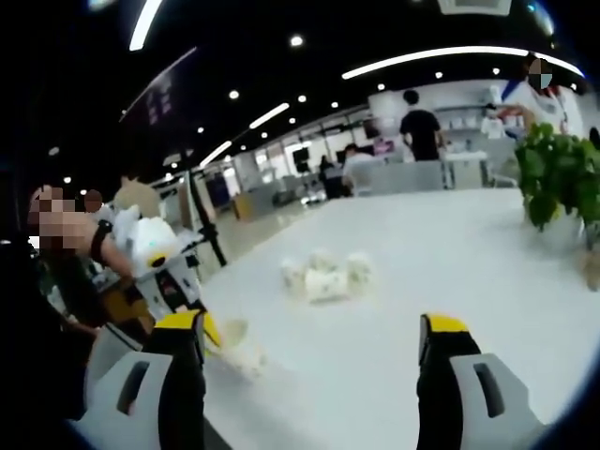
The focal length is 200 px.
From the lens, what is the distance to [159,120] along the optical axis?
511 mm

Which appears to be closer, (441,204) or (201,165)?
(441,204)

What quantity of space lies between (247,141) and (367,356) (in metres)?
6.009

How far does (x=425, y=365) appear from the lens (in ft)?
0.202

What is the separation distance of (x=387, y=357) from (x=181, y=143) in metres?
0.896

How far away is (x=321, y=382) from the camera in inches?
8.51

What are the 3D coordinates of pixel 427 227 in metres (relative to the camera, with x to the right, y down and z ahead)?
(0.381, -0.003, 0.573)

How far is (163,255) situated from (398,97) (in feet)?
17.914

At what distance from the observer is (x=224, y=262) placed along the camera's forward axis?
33.76 inches

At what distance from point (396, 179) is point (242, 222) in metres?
5.010

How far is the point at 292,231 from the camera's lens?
0.933 metres

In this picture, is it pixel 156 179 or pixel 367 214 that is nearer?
pixel 367 214

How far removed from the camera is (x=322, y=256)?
439 mm

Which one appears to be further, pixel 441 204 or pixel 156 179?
pixel 156 179

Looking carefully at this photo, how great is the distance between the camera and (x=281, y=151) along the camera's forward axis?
543.6 cm

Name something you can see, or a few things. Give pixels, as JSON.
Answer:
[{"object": "plant", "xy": [560, 173]}]

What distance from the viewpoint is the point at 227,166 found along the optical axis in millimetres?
5262

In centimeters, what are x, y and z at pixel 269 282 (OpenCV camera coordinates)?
(-11.4, 15.1, 53.0)
